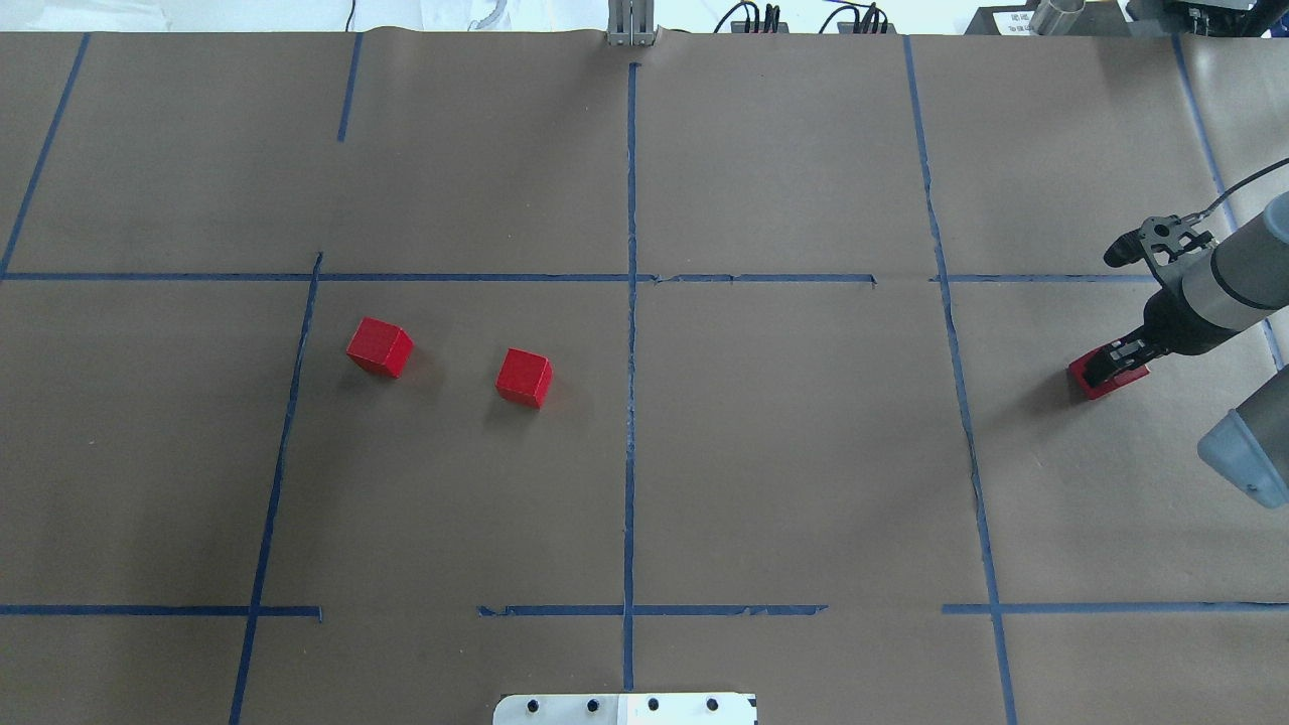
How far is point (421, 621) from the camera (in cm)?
75.0
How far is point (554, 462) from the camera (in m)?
0.812
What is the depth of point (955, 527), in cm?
79.0
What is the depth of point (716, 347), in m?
0.866
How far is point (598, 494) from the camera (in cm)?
80.1
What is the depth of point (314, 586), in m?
0.761
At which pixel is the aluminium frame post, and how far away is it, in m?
(630, 22), 0.993 m
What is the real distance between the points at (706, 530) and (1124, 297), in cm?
61.1
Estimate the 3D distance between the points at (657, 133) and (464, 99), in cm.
27.5
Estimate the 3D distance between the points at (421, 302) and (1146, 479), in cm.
88.8
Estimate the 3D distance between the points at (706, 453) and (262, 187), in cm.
68.4
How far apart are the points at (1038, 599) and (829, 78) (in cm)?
73.1
